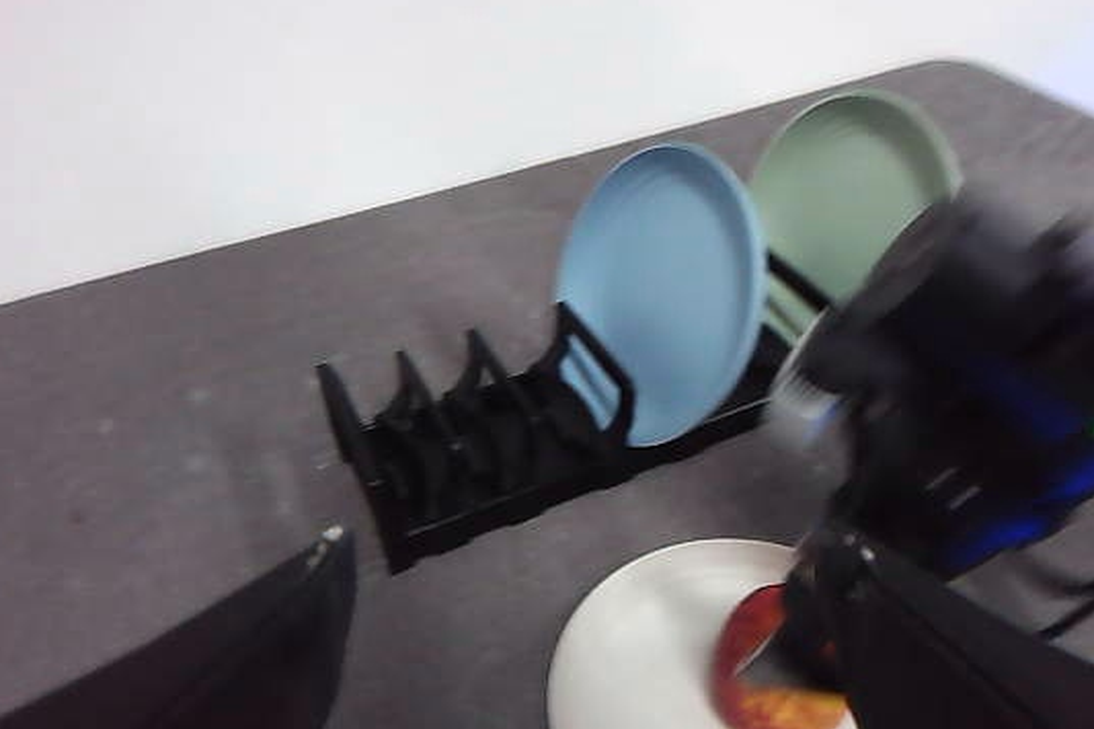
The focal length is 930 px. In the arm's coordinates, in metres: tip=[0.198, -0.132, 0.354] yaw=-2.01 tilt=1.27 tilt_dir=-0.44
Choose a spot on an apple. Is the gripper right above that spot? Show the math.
Apple: at (774, 717)
Going straight down, the gripper lands: below the image
Gap right in the image ~ 0.087 m
Gap up in the image ~ 0.165 m
Image right, in the arm's axes = (cos(yaw), sin(yaw)) = (cos(-2.01), sin(-2.01)) = (-0.425, -0.905)
Image up, in the arm's axes = (-sin(yaw), cos(yaw)) = (0.905, -0.425)
Move = gap right * image right + gap up * image up = 0.087 * (-0.425, -0.905) + 0.165 * (0.905, -0.425) = (0.112, -0.149) m
Target = tip + move = (0.198, -0.132) + (0.112, -0.149) = (0.310, -0.281) m
Distance to move = sqrt(0.112**2 + (-0.149)**2) = 0.186 m
Lined up (within 0.02 m)? 0.186 >= 0.02, so no
